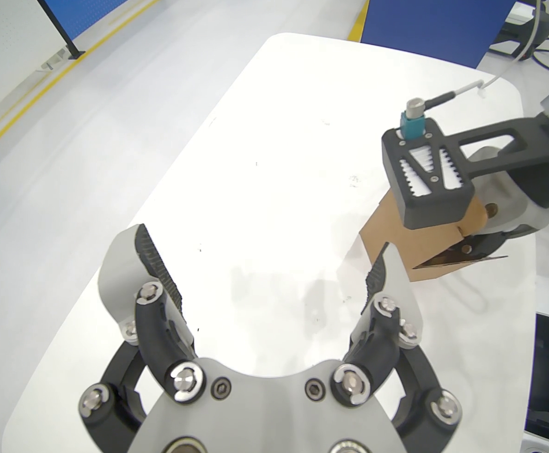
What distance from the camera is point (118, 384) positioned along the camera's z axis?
0.069 m

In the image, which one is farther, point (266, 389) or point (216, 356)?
point (216, 356)

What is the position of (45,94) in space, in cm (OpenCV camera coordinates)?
(-196.4, -114.5, 170.3)

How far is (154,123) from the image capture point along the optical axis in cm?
147.3

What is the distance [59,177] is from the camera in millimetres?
1304

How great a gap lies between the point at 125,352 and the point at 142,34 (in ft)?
9.729

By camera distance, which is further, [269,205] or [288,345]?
[269,205]

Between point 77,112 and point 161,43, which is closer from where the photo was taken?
point 77,112

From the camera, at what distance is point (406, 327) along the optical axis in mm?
81

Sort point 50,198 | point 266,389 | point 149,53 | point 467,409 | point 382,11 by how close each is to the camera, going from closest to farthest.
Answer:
point 266,389, point 467,409, point 382,11, point 50,198, point 149,53

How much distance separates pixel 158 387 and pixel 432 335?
0.339 m

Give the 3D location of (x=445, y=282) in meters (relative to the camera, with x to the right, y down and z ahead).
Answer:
(0.229, 0.074, 0.292)

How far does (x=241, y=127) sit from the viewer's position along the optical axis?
42.9 cm

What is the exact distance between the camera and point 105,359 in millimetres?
258

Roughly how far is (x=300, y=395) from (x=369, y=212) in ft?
1.059

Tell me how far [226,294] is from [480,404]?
13.14 inches

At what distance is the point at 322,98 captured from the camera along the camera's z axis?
456 millimetres

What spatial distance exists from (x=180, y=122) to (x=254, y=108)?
125.9cm

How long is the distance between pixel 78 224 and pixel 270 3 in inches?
103.26

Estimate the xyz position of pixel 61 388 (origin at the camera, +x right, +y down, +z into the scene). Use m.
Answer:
(-0.274, 0.208, 0.242)

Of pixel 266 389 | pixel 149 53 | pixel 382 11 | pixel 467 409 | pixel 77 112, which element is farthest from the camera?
pixel 149 53

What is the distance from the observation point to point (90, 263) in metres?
1.067

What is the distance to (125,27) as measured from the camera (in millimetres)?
2106
